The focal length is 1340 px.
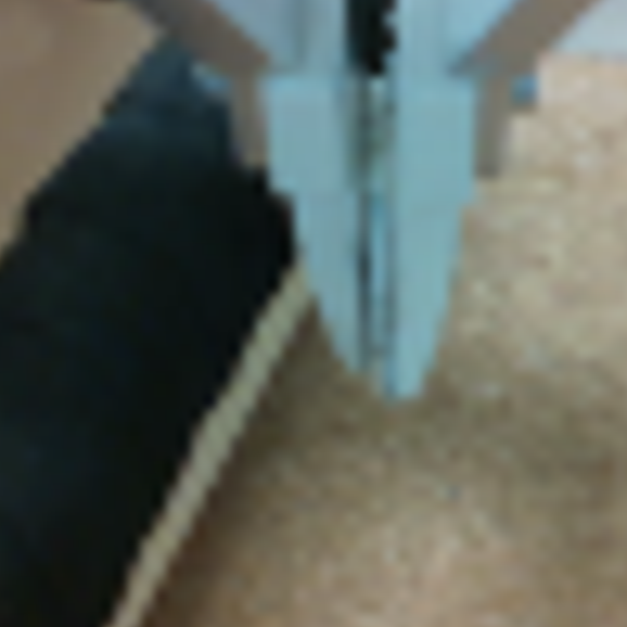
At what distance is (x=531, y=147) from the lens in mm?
395

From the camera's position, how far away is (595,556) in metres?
0.294

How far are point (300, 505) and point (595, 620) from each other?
7.7cm

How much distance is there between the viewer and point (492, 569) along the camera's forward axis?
0.298 metres

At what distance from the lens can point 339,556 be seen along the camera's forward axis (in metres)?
0.310

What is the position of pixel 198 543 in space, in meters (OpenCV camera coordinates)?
(-0.027, 0.055, 0.323)

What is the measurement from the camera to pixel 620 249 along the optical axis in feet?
1.171

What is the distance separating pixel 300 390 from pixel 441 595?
0.246 ft

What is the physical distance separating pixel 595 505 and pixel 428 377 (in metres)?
0.059

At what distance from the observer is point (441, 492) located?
1.035 feet

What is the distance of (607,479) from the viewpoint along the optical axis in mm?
307

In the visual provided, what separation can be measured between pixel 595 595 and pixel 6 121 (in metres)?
0.246

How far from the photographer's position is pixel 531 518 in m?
0.305

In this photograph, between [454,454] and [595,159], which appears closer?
[454,454]

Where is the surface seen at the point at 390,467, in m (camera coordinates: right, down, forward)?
(0.019, 0.037, 0.324)

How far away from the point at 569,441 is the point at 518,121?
12.4cm

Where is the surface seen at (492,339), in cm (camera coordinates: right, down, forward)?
(4.6, 0.7, 34.6)

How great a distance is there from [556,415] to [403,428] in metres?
0.038

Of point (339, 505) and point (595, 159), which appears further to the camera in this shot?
point (595, 159)

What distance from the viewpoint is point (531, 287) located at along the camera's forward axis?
1.165 feet
